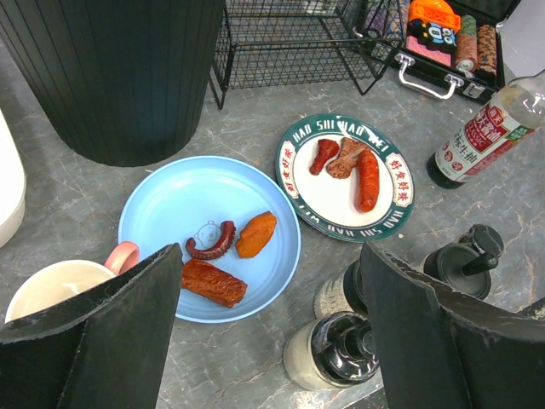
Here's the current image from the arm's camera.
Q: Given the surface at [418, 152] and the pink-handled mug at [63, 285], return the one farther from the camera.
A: surface at [418, 152]
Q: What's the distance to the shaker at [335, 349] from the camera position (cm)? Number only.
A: 30
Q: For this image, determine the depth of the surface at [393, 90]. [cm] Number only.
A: 63
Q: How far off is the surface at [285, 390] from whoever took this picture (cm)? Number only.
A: 38
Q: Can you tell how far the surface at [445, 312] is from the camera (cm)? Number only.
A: 8
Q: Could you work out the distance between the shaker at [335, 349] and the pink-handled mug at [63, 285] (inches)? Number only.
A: 9
